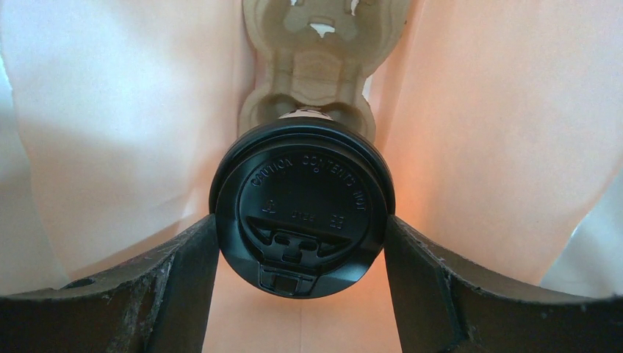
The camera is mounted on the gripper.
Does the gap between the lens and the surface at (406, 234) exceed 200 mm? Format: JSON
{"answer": false}
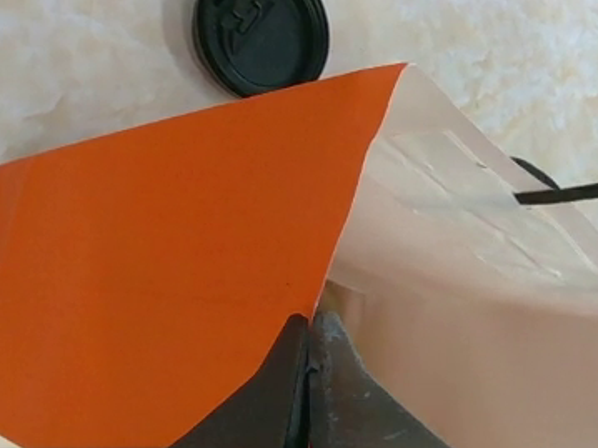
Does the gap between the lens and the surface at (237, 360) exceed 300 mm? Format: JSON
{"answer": false}
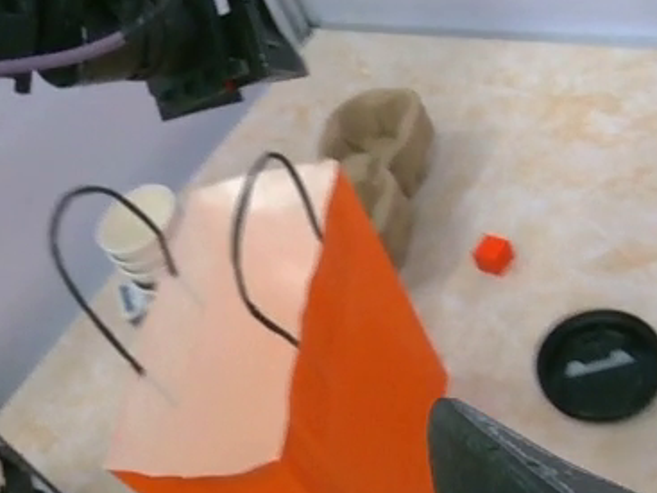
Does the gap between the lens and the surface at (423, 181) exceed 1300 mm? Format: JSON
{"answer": false}
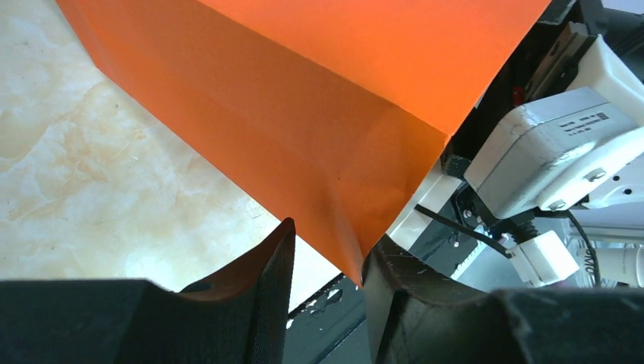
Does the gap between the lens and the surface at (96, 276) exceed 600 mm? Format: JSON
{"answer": false}
